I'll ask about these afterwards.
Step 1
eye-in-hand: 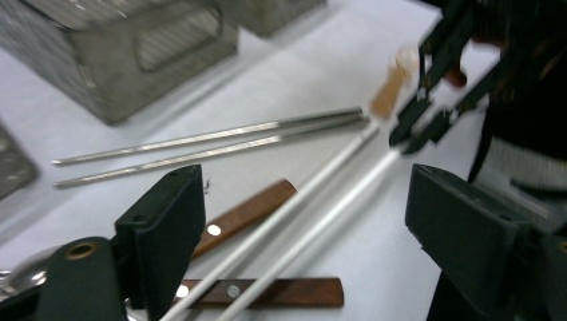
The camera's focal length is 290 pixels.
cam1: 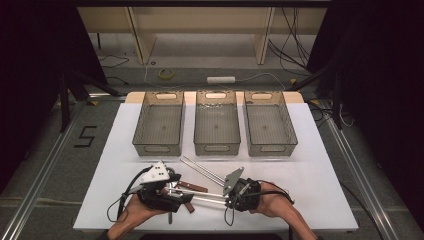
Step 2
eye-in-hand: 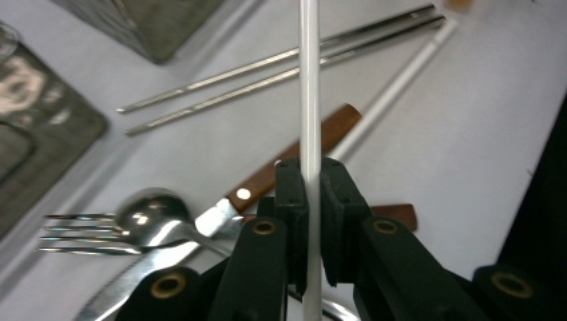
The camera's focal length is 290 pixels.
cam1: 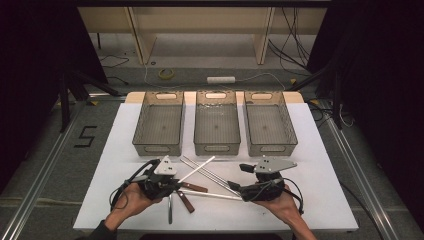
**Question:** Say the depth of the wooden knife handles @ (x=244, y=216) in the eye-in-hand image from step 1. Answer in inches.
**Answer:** 7.1 inches

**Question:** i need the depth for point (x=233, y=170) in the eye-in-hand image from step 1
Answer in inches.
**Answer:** 8.3 inches

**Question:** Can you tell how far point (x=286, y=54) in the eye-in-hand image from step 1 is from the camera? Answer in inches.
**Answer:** 12.3 inches

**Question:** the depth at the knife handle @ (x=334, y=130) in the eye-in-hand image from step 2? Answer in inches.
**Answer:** 7.0 inches

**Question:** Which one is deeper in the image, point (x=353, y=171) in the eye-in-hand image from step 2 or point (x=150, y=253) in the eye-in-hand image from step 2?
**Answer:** point (x=353, y=171) in the eye-in-hand image from step 2

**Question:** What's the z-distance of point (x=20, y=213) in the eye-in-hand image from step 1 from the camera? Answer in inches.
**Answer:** 6.6 inches

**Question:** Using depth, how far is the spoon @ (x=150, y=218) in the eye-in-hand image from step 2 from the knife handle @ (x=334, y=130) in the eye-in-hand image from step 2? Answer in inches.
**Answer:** 4.7 inches

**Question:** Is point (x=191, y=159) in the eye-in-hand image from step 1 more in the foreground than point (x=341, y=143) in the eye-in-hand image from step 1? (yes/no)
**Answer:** yes

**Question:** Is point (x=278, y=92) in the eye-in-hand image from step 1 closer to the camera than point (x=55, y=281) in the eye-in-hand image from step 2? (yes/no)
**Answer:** no

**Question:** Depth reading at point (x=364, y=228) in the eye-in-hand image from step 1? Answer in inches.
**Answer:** 7.8 inches

